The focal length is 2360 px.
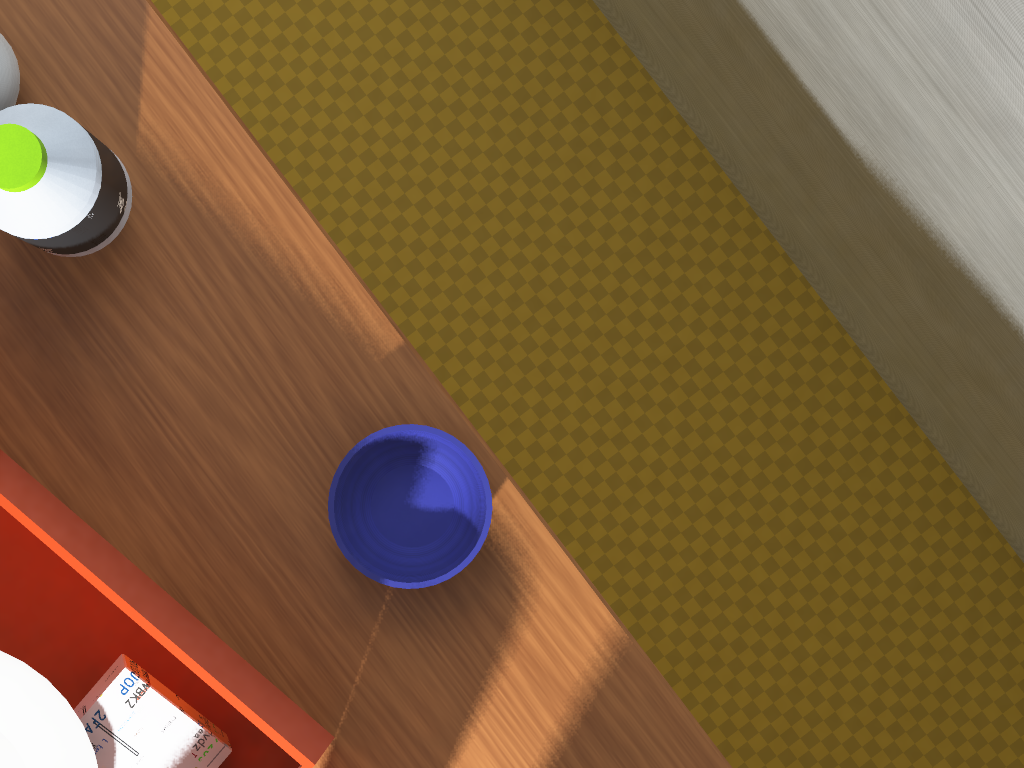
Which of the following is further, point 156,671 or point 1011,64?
point 156,671

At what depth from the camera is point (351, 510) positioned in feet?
3.978

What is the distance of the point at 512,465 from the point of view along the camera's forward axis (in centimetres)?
193.8

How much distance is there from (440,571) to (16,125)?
12.22 inches

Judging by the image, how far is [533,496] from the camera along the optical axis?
76.26 inches

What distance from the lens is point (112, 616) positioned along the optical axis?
1220 millimetres

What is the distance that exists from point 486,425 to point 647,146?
0.266 meters

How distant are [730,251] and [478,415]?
248 millimetres

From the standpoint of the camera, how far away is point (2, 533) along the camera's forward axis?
4.008 feet

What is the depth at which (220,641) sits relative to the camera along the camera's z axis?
1215 mm

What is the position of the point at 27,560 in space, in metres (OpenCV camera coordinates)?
(-0.250, 0.091, 1.221)

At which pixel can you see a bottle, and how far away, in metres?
(59, 183), 1.108 metres

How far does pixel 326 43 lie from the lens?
195.3 centimetres

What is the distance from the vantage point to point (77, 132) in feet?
3.685

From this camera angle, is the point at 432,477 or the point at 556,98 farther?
the point at 556,98

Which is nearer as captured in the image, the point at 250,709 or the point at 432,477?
the point at 250,709

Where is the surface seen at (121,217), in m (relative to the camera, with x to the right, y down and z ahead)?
(-0.201, -0.086, 1.215)

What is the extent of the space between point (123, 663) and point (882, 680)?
905 millimetres
